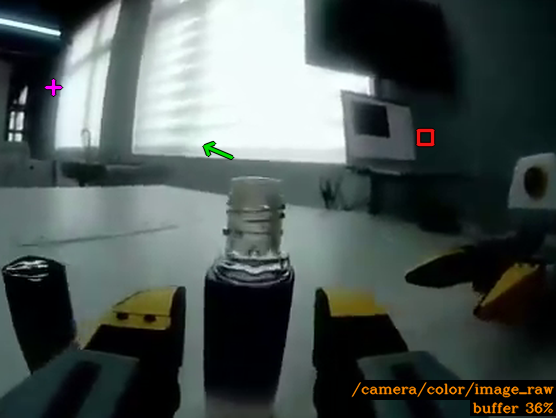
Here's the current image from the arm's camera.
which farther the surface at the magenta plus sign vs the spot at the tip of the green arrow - The surface at the magenta plus sign.
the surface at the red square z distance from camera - 965 mm.
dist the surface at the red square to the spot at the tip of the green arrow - 1192 mm.
